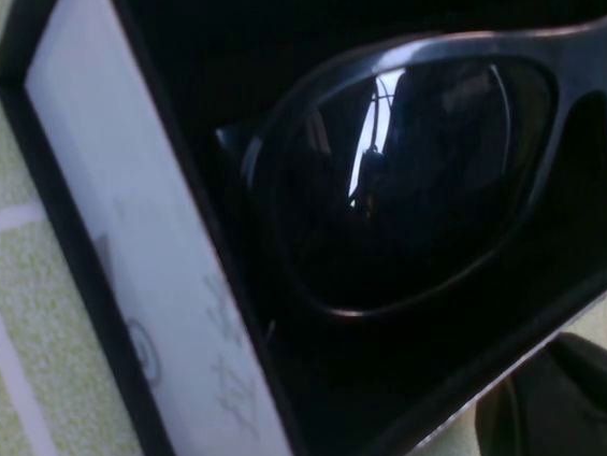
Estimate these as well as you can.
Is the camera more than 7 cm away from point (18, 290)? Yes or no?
Yes
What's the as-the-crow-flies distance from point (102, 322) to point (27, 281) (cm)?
1.4 cm
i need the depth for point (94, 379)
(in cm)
10.1 cm
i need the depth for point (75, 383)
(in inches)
3.9 in
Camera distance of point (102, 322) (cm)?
9.8 cm
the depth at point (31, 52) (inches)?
3.5 in
